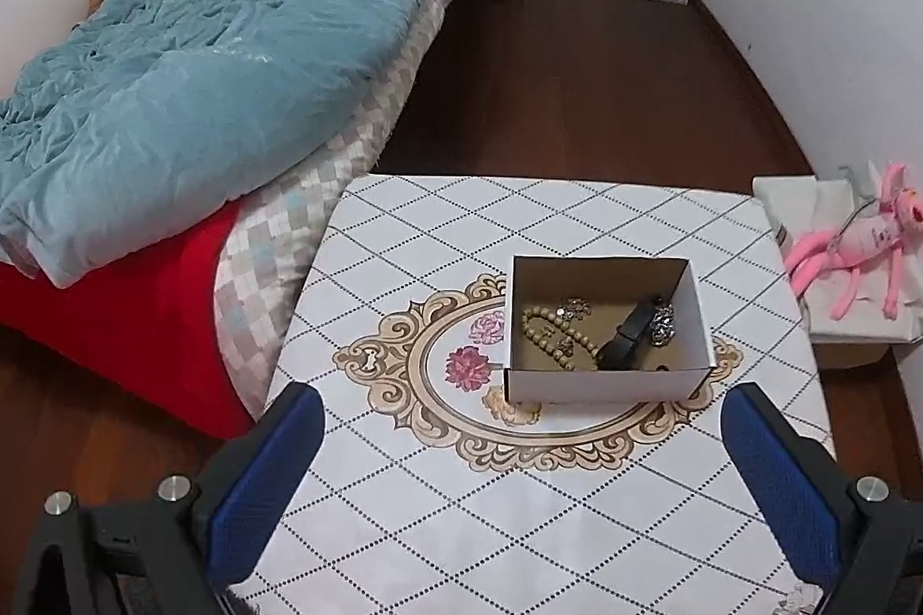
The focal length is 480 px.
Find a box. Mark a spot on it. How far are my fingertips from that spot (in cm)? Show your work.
Where the fingertips would meet: at (518, 370), depth ≈ 13.1 cm
Box: at (609, 283), depth ≈ 47.6 cm
Ahead = object depth − fingertip depth = 47.6 − 13.1 = 34.5 cm
Right of the fingertips ≈ 9.0 cm
Down from the fingertips ≈ 0.4 cm
Total distance = √(ahead² + right² + down²) = √(34.5² + 9.0² + 0.4²) = 35.7 cm
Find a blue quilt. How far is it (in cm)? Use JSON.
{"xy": [211, 71], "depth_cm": 49.9}
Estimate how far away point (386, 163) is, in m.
1.319
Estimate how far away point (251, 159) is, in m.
0.501
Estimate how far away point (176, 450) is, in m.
0.751
